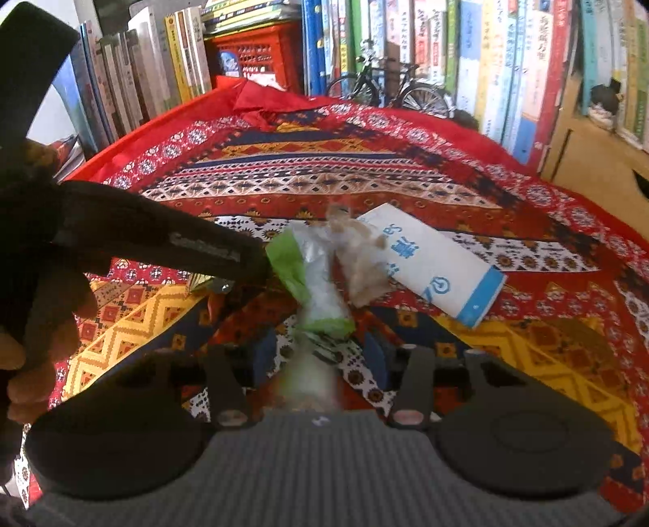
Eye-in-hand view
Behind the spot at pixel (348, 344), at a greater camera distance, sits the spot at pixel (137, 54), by 18.6 cm.
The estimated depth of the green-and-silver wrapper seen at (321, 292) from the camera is 15.2 cm.
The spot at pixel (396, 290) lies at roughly 19.9 cm from the camera.
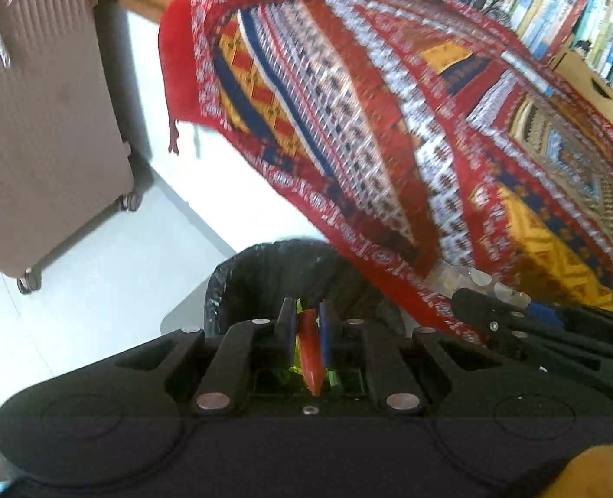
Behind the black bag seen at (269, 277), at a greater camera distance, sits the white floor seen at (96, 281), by 25.3 cm.
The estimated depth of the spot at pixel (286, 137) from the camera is 35.3 cm.
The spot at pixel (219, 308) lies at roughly 41.1 cm from the camera.
